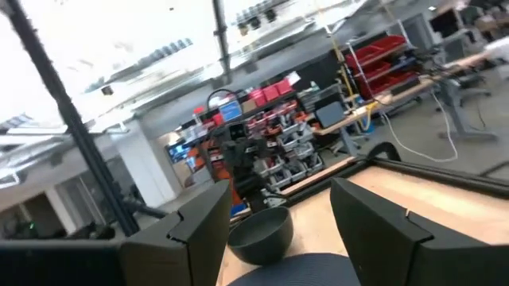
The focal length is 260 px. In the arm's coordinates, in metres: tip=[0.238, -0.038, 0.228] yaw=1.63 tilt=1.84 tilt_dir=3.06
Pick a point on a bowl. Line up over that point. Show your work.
Bowl: pixel (271, 239)
Spot straight below the gripper: below the image
Offset right in the image ≈ -0.063 m
Offset up in the image ≈ 0.360 m
Image right, in the arm's axes = (cos(yaw), sin(yaw)) = (cos(1.63), sin(1.63)) = (-0.059, 0.998)
Image up, in the arm's axes = (-sin(yaw), cos(yaw)) = (-0.998, -0.059)
Move = offset right * image right + offset up * image up = -0.063 * (-0.059, 0.998) + 0.360 * (-0.998, -0.059) = (-0.356, -0.084) m
Goal = tip + move = (0.238, -0.038) + (-0.356, -0.084) = (-0.118, -0.122) m
Distance to move = sqrt((-0.356)^2 + (-0.084)^2) = 0.366 m
Lined up before the move (within 0.02 m)? 0.366 >= 0.02, so no
